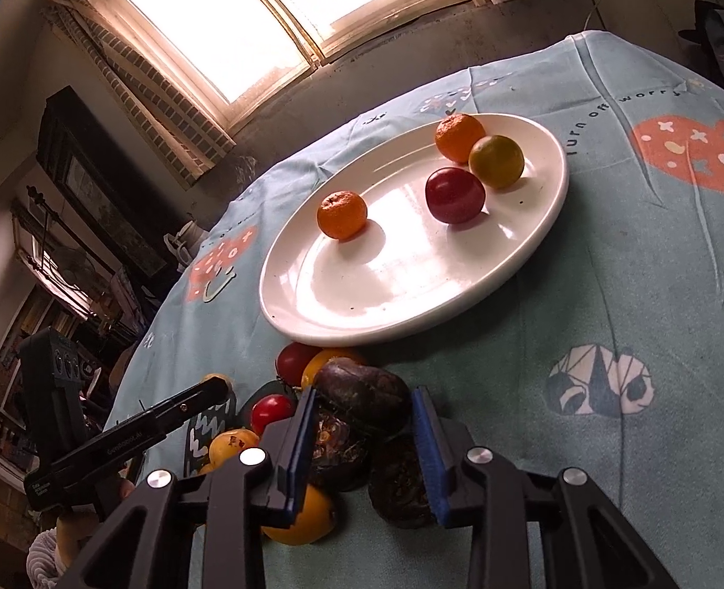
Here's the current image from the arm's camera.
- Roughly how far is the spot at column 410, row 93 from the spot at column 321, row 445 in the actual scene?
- around 58.9 centimeters
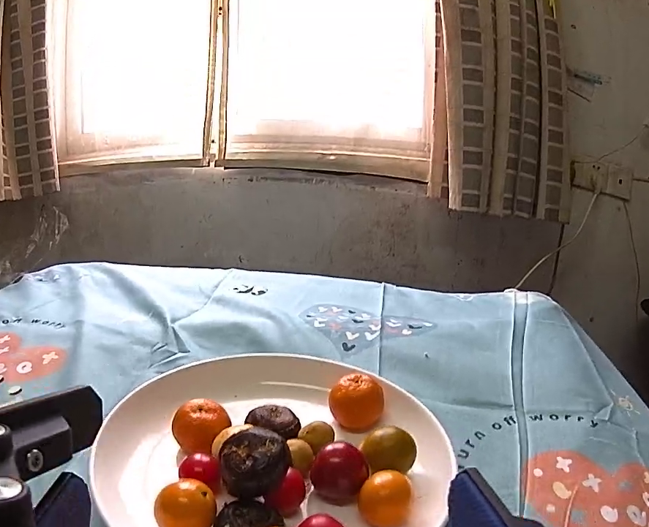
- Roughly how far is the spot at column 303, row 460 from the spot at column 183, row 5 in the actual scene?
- around 120.6 centimeters
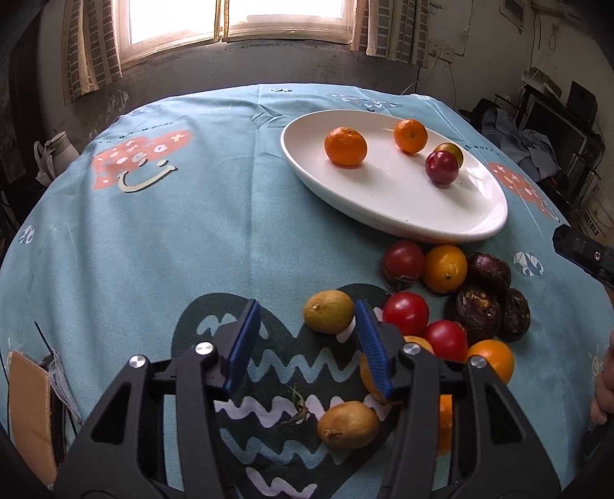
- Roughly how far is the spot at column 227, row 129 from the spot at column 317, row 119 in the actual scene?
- around 11.8 centimeters
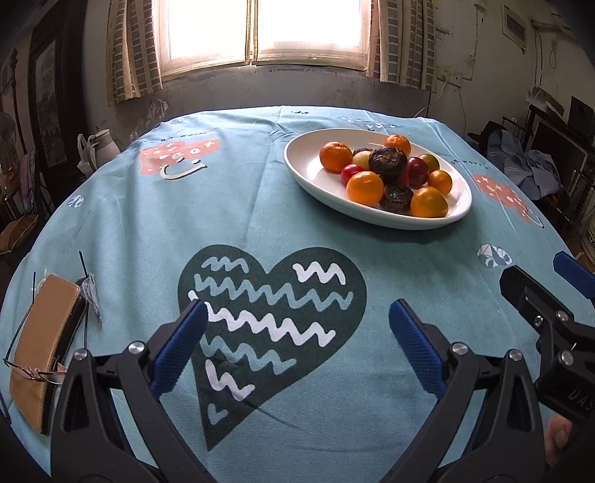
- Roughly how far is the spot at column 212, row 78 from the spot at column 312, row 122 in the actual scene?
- around 80.0 centimeters
